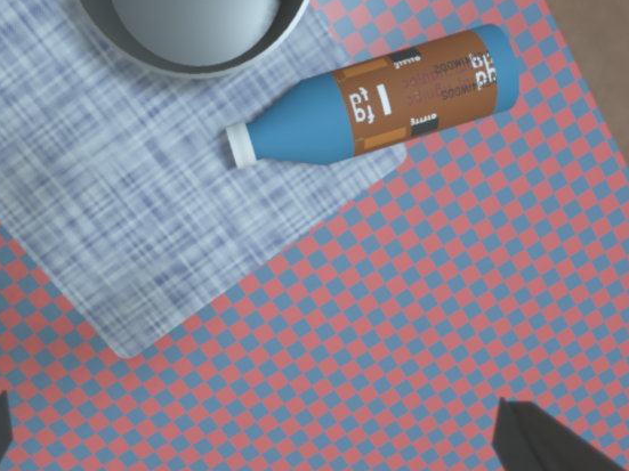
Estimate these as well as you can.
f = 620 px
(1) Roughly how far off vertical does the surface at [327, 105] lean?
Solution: 67 degrees.
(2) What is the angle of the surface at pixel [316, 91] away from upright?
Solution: 44 degrees.
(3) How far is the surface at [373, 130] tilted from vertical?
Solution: 65 degrees.
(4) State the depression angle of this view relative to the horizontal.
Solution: 73 degrees.
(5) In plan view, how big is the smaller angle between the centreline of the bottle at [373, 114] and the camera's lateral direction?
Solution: 15 degrees.
